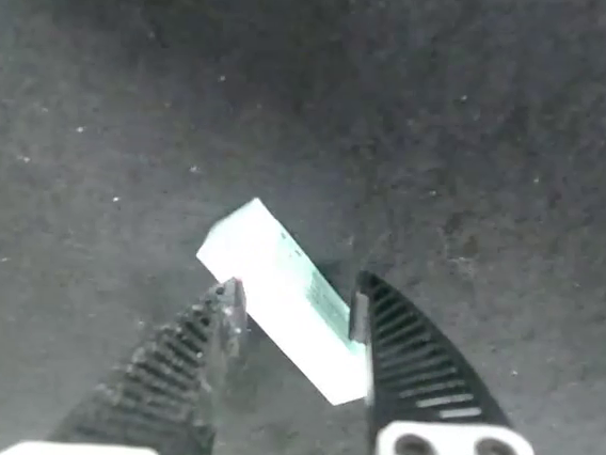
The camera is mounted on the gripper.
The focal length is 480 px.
is point 188,296 more distant from the lens than the pale mint block at 273,279
Reply YES or NO.
=> YES
Does point 264,74 lie beyond 8 centimetres of the camera? Reply YES or NO.
=> YES
How far does point 382,27 lie from the point of view of this shot?
=> 10.8 centimetres
